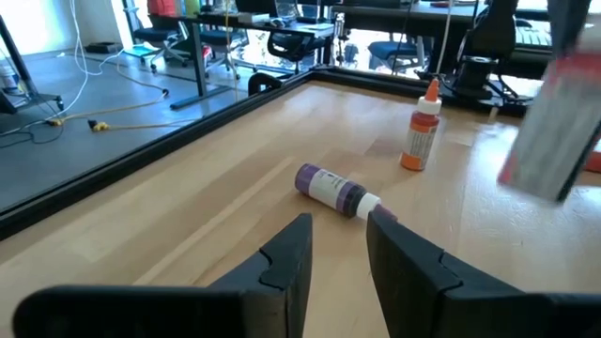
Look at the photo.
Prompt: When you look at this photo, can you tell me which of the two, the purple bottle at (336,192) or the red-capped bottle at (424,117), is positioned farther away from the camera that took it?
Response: red-capped bottle

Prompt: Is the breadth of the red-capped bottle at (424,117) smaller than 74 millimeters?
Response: yep

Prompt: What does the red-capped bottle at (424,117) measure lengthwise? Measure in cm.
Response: 11.8

